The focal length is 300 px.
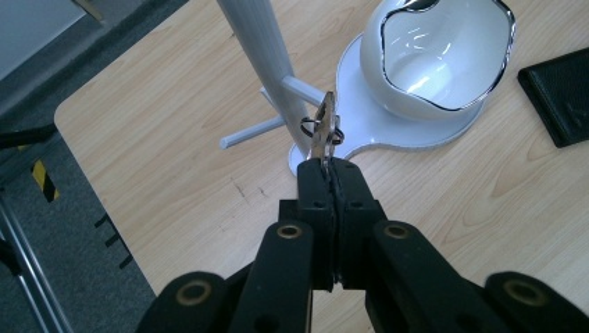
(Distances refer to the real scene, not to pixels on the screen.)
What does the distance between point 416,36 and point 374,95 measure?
0.320ft

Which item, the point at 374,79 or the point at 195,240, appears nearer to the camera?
the point at 374,79

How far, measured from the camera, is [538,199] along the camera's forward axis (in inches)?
11.89

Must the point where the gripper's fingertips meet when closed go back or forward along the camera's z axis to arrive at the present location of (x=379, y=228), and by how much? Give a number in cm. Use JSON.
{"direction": "back", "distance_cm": 3.9}

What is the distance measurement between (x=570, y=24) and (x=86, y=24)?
141.8 cm

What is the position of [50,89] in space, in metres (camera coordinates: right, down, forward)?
(-0.928, -0.293, 1.140)

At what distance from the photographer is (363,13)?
15.19 inches

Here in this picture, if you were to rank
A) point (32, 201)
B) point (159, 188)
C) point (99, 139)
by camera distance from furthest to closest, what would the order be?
point (32, 201) → point (99, 139) → point (159, 188)

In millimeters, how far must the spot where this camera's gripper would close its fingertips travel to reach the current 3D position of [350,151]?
226

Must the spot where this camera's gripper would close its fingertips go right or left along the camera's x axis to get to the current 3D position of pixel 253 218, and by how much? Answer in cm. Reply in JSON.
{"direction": "left", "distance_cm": 5.5}

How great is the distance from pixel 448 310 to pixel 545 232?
33.4 cm

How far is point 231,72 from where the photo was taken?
0.39m

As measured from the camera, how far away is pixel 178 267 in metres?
0.34

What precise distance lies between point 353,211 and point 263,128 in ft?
0.45

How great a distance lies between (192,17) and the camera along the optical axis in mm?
423

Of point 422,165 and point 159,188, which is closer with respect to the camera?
point 422,165

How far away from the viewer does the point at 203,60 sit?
0.40 m

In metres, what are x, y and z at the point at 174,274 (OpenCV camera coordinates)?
(-0.133, 0.121, 0.335)

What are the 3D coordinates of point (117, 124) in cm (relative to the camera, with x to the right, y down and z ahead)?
(-23.2, -5.5, 39.4)

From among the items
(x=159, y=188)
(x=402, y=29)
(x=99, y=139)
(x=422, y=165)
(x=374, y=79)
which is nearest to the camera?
(x=374, y=79)

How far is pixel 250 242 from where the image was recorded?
333mm

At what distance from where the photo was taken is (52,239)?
3.198 feet

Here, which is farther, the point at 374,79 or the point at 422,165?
the point at 422,165

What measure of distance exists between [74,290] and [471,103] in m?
1.15

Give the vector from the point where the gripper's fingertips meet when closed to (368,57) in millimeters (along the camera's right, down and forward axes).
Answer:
(58, -105, 160)

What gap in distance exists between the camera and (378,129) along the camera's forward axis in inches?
13.07

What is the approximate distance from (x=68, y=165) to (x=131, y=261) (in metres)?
0.42
